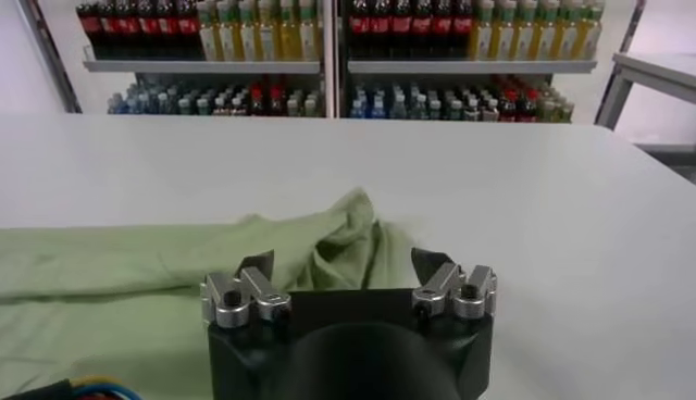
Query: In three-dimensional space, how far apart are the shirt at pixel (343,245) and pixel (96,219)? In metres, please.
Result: about 0.250 metres
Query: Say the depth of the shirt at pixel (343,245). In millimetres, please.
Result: about 304 millimetres
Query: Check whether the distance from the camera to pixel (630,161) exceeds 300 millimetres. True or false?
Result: true
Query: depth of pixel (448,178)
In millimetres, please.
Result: about 426 millimetres
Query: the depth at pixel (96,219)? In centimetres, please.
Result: about 35.3 centimetres
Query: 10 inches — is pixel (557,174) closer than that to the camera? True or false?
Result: false
